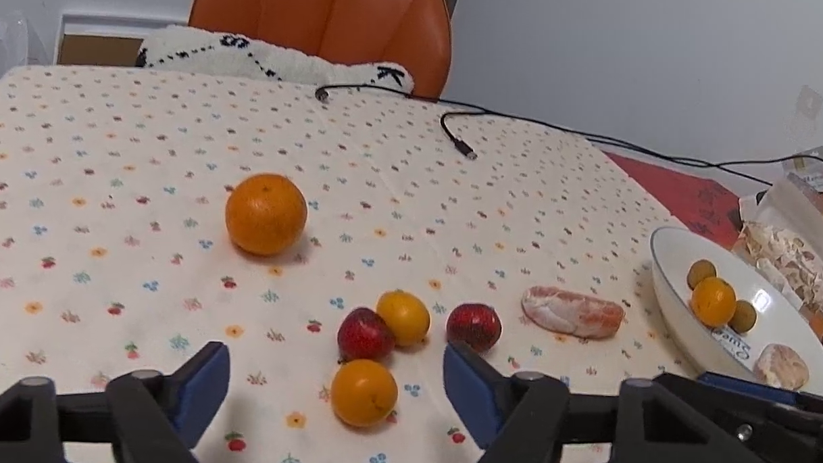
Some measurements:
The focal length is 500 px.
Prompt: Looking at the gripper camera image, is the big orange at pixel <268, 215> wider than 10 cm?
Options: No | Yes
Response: No

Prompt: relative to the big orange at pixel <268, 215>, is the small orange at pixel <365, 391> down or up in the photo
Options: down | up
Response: down

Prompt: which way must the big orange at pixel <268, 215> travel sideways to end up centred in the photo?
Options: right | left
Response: right

